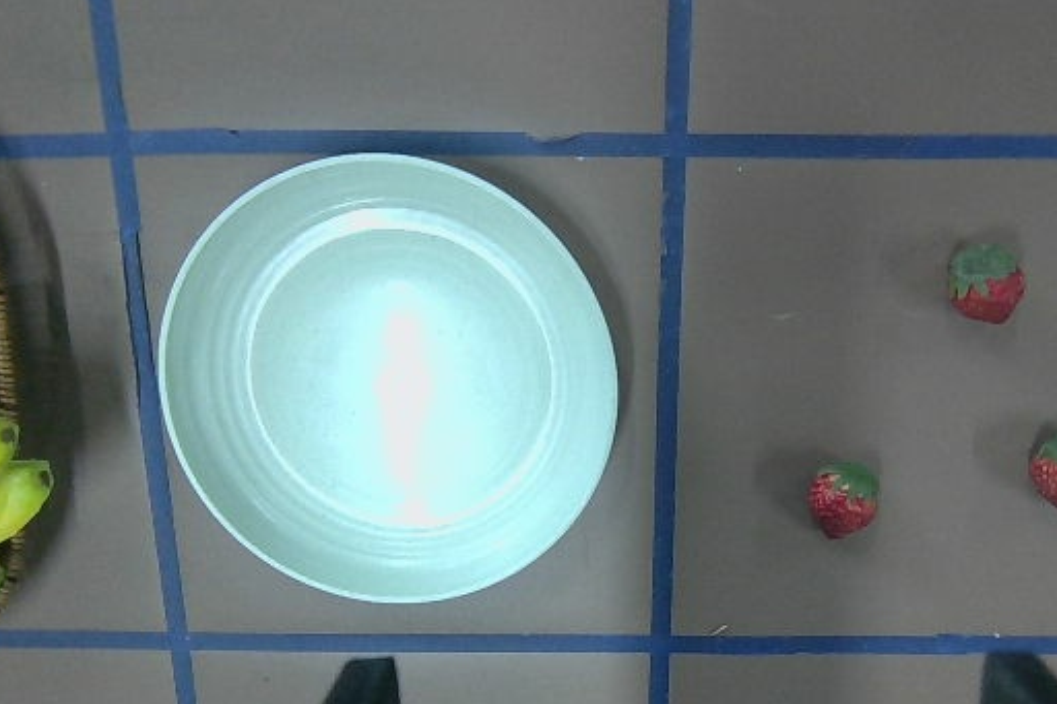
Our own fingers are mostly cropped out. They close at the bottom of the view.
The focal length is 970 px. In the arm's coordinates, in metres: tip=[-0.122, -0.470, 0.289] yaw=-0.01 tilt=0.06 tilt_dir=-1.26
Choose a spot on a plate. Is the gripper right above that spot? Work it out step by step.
Plate: pixel (389, 364)
Going straight down, the gripper lands at: (647, 359)
Gap right in the picture ≈ -0.115 m
Gap up in the picture ≈ 0.002 m
Picture right, in the arm's axes = (cos(yaw), sin(yaw)) = (cos(-0.01), sin(-0.01)) = (1.000, -0.010)
Picture up, in the arm's axes = (-sin(yaw), cos(yaw)) = (0.010, 1.000)
Move = gap right × picture right + gap up × picture up = -0.115 × (1.000, -0.010) + 0.002 × (0.010, 1.000) = (-0.115, 0.003) m
New position = tip + move = (-0.122, -0.470) + (-0.115, 0.003) = (-0.237, -0.467) m
Distance to move = √((-0.115)² + 0.003²) = 0.115 m
Lined up (within 0.02 m)? 0.115 ≥ 0.02, so no
